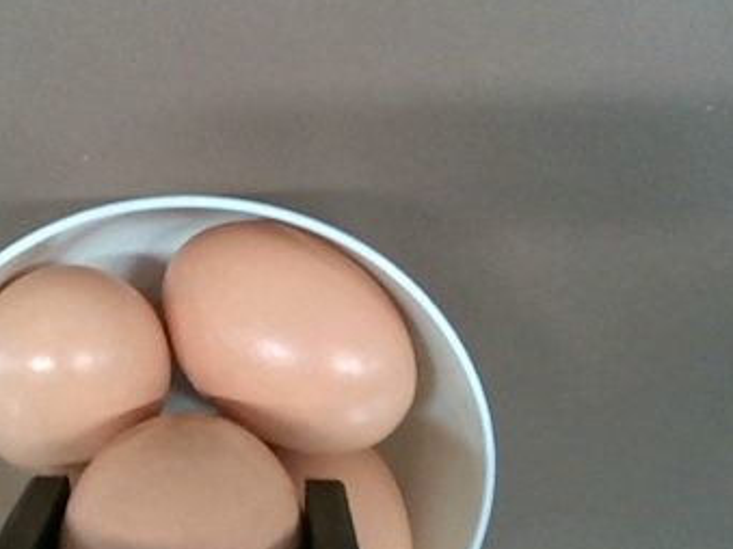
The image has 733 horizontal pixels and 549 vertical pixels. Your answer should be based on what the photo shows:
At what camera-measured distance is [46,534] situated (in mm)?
136

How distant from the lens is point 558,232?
0.681 ft

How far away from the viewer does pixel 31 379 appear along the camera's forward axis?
0.480 ft

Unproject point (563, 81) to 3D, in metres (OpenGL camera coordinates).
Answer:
(0.044, 0.044, -0.197)

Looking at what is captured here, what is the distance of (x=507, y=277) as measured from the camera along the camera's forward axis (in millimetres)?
209

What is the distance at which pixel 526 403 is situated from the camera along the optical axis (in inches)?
8.68

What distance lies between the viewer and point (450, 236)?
20.4cm

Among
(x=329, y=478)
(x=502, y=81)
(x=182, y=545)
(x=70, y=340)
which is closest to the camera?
(x=182, y=545)

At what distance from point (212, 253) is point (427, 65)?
6.9 cm

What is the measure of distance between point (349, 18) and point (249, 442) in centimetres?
9.6

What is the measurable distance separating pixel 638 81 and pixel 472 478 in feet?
0.321

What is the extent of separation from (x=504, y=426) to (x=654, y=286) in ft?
0.165

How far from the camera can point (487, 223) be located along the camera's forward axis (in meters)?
0.204

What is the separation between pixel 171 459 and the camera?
0.138m

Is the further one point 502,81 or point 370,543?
point 502,81

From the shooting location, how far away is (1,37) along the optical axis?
17.5cm

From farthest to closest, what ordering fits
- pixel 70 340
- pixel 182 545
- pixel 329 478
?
pixel 329 478
pixel 70 340
pixel 182 545

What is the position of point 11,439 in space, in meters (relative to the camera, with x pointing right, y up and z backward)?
(-0.066, -0.031, -0.150)

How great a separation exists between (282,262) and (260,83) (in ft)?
0.165

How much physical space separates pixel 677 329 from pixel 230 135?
0.120 m

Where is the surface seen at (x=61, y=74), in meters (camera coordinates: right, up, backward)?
(-0.069, 0.045, -0.179)

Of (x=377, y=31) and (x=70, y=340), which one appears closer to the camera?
(x=70, y=340)

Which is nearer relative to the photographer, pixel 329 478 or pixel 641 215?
pixel 329 478
